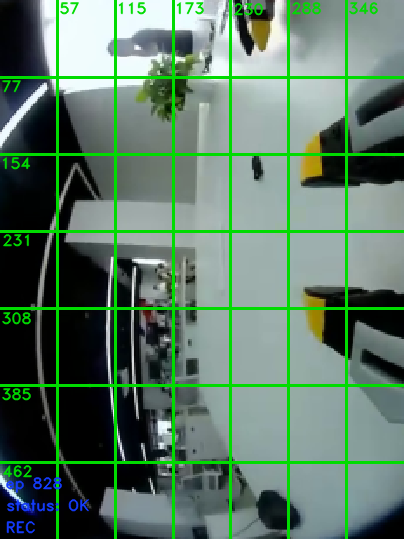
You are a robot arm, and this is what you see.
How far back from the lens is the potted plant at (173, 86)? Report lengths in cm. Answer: ~62.3 cm.
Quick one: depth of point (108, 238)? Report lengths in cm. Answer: ~258.1 cm.
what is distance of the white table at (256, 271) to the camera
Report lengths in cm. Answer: ~30.7 cm.
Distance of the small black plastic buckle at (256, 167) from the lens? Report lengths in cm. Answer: ~27.9 cm.
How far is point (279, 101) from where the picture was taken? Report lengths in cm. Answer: ~19.3 cm.
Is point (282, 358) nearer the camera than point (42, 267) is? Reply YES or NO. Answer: YES.
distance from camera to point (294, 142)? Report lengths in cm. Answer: ~18.2 cm.
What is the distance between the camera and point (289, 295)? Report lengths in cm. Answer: ~21.4 cm.
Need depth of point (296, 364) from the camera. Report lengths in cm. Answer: ~18.8 cm.
